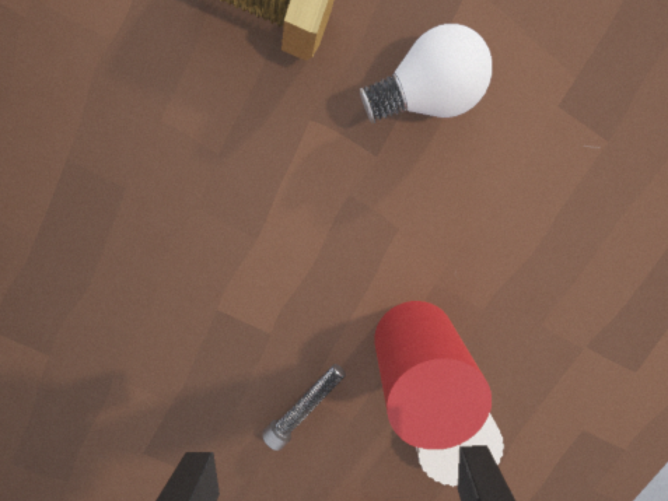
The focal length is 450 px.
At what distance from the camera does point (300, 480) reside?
0.28 meters

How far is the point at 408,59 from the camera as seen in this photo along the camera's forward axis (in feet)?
0.63

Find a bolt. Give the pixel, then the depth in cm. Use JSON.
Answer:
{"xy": [301, 407], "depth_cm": 25.0}

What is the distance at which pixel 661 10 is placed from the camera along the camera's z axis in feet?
0.68

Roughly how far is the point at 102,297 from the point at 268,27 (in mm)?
163

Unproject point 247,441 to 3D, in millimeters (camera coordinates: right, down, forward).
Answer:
(-52, 116, 270)

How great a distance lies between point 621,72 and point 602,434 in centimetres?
21.3

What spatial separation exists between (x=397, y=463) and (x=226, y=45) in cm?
25.4

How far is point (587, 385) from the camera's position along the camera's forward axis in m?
0.26

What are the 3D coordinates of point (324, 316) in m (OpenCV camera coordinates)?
(-0.005, 0.038, 0.249)

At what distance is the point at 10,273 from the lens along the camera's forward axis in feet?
0.80

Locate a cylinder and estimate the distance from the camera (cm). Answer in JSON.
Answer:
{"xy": [429, 378], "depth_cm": 18.4}

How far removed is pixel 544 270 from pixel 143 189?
21.7cm

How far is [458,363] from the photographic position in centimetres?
18.2

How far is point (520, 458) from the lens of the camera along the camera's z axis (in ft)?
0.90

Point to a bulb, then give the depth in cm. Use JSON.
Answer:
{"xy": [434, 76], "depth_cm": 18.3}

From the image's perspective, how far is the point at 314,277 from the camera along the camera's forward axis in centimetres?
24.3
